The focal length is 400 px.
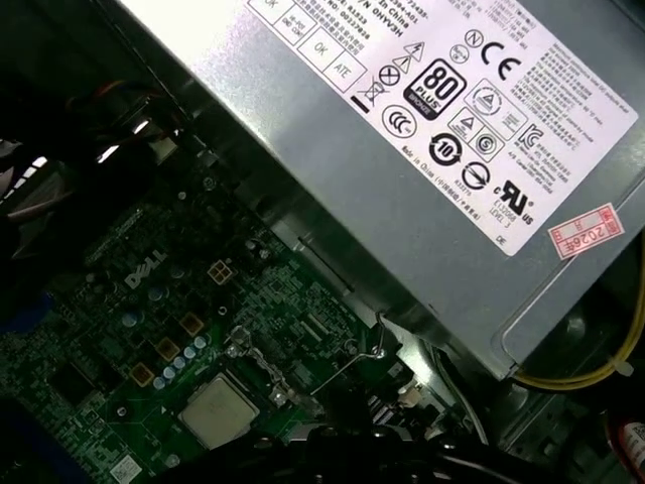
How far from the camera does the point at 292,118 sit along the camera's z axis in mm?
82

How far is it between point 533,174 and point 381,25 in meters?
0.045

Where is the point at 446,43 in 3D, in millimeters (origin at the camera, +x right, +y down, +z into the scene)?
(26, -43, 84)

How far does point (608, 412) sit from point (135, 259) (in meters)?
0.246

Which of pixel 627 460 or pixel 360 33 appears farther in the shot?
pixel 627 460

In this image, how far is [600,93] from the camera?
0.277 feet

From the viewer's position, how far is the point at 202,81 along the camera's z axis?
8.2 cm

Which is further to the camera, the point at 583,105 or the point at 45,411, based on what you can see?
the point at 45,411

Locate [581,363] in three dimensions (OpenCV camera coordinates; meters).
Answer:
(0.150, 0.068, 0.229)

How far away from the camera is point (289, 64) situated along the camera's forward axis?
0.083 metres

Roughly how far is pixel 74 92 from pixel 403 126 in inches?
5.10

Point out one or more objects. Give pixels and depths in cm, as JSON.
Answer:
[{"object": "cpu", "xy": [220, 411], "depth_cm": 20.8}, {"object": "grey power supply", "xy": [422, 151], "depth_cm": 8.2}]

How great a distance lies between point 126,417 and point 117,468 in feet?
0.086

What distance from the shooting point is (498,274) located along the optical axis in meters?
0.081

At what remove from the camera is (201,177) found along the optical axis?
0.224 m

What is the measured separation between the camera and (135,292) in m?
0.216

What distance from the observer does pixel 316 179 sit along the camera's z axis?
8.1cm

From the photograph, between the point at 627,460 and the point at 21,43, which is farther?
the point at 627,460
